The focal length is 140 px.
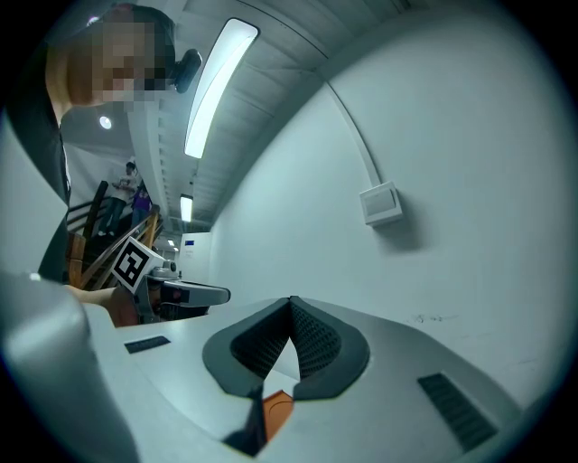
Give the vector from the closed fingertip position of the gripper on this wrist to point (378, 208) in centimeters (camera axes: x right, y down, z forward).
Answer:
(21.0, -10.4, 17.0)

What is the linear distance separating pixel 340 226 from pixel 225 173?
81.61 inches

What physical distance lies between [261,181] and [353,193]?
2.516 feet

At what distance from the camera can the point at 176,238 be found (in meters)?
3.705

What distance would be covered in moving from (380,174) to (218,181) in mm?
2373

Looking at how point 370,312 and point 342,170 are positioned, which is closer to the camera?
point 370,312

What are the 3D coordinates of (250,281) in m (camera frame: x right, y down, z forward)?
(-0.252, 0.329, 0.841)

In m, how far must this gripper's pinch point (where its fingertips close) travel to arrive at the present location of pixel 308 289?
0.388

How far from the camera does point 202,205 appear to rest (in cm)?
276.9

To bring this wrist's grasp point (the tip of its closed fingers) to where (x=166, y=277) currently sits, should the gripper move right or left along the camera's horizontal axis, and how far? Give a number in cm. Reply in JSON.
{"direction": "left", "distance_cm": 20.6}

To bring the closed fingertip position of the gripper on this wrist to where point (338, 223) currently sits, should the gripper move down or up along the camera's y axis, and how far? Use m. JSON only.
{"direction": "up", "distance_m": 0.075}

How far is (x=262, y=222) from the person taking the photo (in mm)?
839

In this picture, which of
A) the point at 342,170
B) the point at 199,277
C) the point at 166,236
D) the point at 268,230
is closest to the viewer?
the point at 342,170

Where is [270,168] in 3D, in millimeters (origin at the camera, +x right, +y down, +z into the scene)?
(-131, -432, 892)

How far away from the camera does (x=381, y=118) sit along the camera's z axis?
315 mm

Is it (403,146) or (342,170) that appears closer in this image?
(403,146)

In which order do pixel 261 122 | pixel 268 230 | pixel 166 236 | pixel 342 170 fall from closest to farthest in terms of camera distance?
pixel 342 170 < pixel 268 230 < pixel 261 122 < pixel 166 236

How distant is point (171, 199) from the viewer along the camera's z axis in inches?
93.70

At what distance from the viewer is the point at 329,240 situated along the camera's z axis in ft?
1.404

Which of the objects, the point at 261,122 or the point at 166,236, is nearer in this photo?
the point at 261,122

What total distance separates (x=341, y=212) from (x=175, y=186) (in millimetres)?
2893

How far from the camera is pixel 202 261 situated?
8.633 ft

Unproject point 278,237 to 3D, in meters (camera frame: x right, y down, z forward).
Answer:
(-0.053, 0.031, 0.662)

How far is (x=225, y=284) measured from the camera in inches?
53.05

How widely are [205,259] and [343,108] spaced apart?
126.39 inches

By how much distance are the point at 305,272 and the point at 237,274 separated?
79.6 centimetres

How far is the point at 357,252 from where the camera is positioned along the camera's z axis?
1.134 ft
